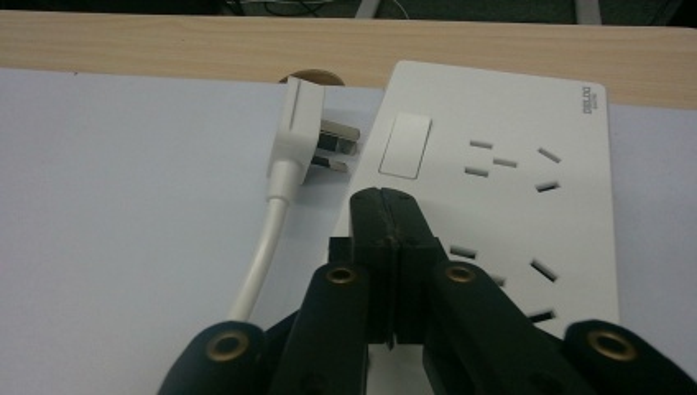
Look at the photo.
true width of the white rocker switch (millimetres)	14
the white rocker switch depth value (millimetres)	134
